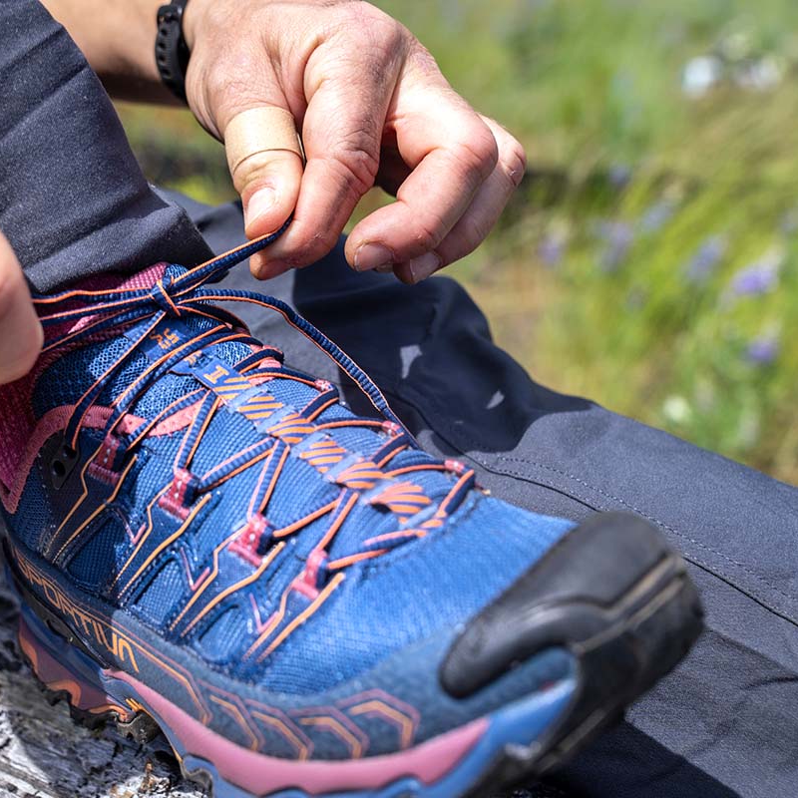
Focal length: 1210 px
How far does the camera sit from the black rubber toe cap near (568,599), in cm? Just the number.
32.0
